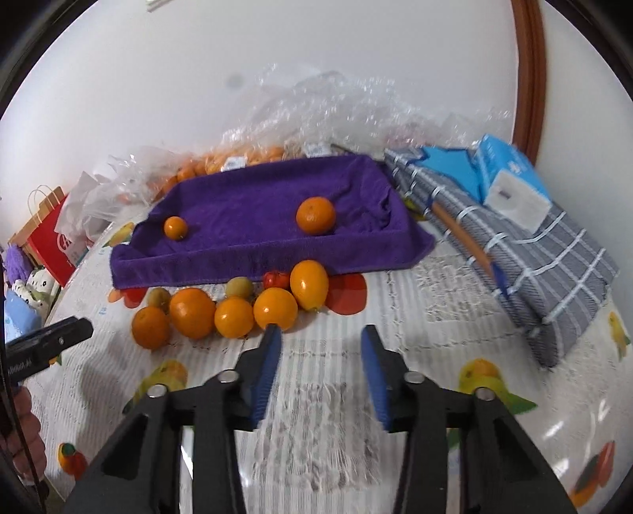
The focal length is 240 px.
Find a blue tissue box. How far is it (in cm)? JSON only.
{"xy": [510, 178], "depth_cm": 19.7}
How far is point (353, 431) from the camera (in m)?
0.128
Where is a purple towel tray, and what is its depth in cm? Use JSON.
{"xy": [245, 253], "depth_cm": 21.0}
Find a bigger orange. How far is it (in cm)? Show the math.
Position in the image: (315, 216)
Edge pixels: (295, 216), (336, 216)
Apparent span = 336 - 295 = 41 px
Actual span ~ 4.2 cm
Distance from the camera = focal length * actual span / apparent span = 240 * 4.2 / 41 = 24.6 cm
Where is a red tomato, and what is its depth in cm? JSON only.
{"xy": [276, 279], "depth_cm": 20.1}
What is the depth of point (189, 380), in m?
0.160
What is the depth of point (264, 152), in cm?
40.1
